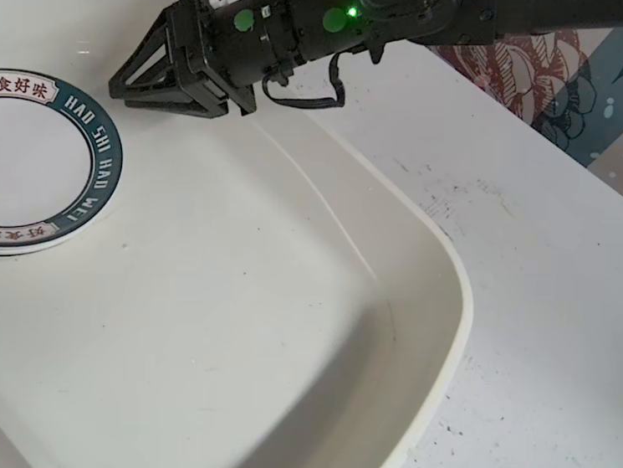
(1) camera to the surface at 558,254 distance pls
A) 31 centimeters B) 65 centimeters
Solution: B
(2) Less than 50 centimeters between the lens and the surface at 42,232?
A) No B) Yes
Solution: B
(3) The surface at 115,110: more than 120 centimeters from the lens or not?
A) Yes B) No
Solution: B
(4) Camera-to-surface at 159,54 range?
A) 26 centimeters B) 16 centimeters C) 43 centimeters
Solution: C
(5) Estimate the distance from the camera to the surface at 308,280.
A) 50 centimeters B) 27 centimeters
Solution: A
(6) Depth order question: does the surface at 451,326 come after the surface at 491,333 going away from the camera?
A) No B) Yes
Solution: A
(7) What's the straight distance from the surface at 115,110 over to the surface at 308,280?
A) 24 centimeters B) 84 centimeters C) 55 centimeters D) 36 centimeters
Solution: A
